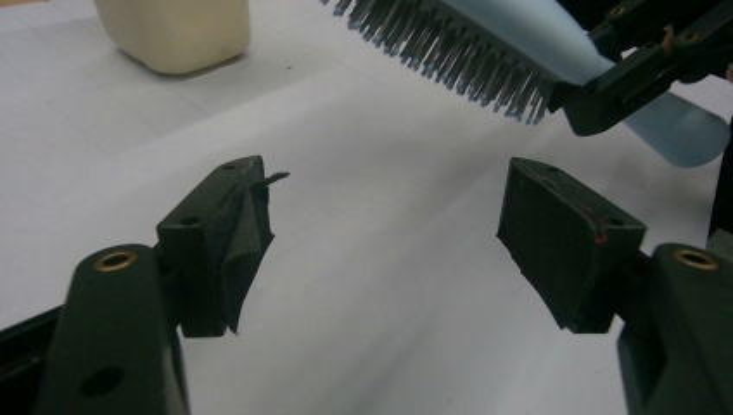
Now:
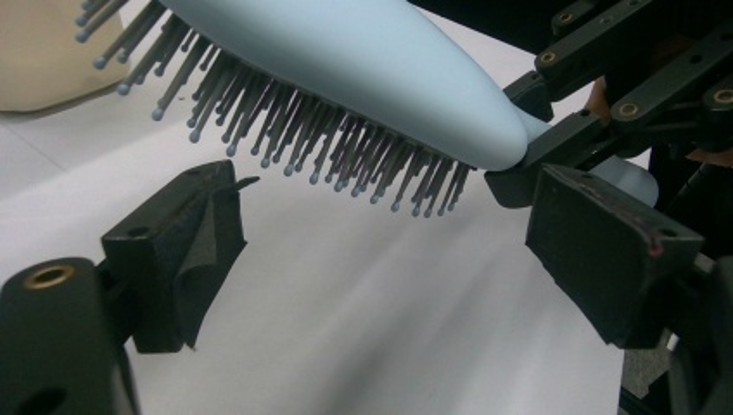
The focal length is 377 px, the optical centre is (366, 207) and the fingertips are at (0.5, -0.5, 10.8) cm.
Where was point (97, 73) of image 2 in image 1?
[230, 44]
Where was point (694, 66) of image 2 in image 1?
out of view
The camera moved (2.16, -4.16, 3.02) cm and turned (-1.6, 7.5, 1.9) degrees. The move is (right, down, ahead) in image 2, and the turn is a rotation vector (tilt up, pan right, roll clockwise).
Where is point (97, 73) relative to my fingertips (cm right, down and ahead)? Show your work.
Same point in image 1: (230, 44)
Lens distortion: small
Corrected for the turn = (230, 44) rotated by (1.6, -7.5, -1.9) degrees = (163, 27)
Parallax in x = 163 - 97 = 66 px
Pixels from centre = 163 - 366 = -203 px
Depth = (focal length * move right - pixels from centre * move ahead) / parallax = (377 * 2.16 - (-203) * 3.02) / 66 = (814.32 - (-613.06)) / 66 = 1427.38 / 66 = 21.6 cm
Right of the camera ~ -15.6 cm
Down from the camera ~ -7.8 cm
From the fingertips = (right, down, depth) - fingertips = (-15.6, -7.8, 21.6) - (0.5, -0.5, 10.8) = (-16.1, -7.3, 10.8) cm
Between the fingers? no
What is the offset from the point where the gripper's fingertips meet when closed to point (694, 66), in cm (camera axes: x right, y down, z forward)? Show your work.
Same point in image 1: out of view, so can't triangulate
Depth by eye ~ 11.2 cm
Right of the camera = (x - centre x) * depth / focal length = (694 - 366) * 11.2 / 377 = 9.7 cm
Down from the camera = (y - centre y) * depth / focal length = (66 - 207) * 11.2 / 377 = -4.2 cm
From the fingertips = (right, down, depth) - fingertips = (9.7, -4.2, 11.2) - (0.5, -0.5, 10.8) = (9.2, -3.7, 0.4) cm
Between the fingers? no
